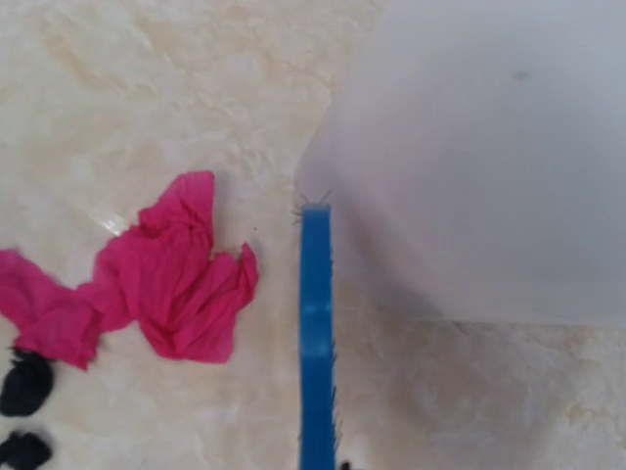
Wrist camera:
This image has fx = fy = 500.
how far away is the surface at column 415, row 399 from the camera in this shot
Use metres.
Somewhere near 0.301 metres.

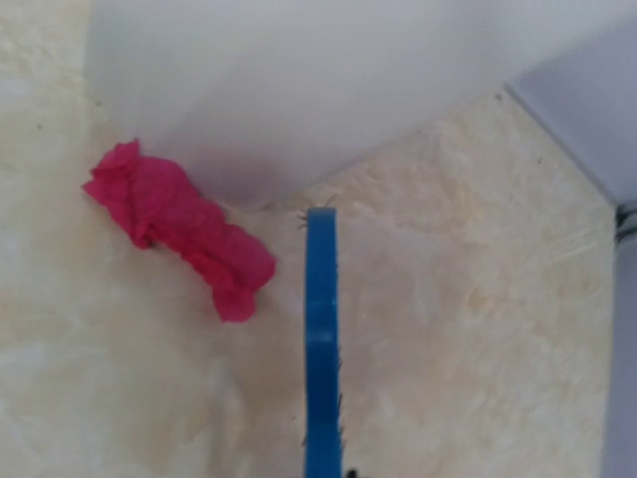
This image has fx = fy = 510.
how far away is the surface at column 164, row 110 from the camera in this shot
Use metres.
Somewhere near 0.192 metres.

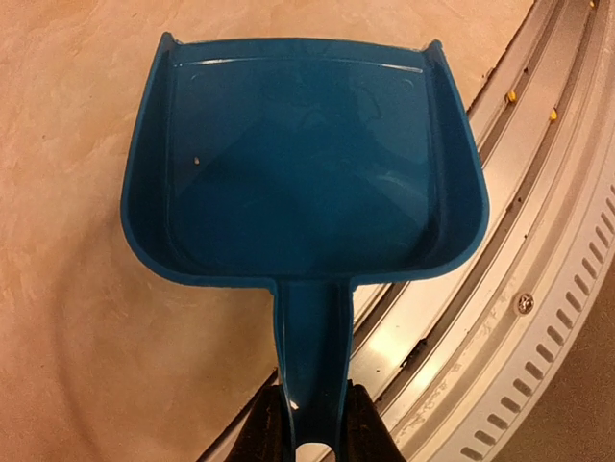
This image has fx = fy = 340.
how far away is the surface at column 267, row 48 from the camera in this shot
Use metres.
Somewhere near 0.124 metres.

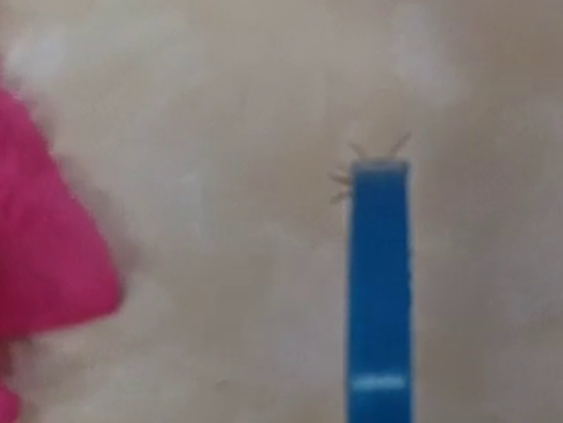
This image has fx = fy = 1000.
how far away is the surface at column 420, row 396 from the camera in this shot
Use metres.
Somewhere near 0.212 metres.

